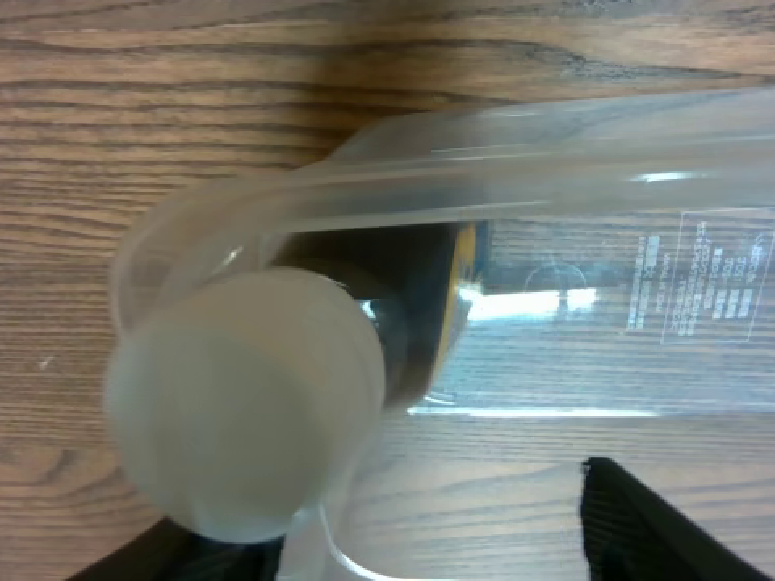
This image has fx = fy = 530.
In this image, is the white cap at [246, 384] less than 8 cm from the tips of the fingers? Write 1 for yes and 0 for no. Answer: 1
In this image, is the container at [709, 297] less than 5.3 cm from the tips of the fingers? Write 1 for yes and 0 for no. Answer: 0
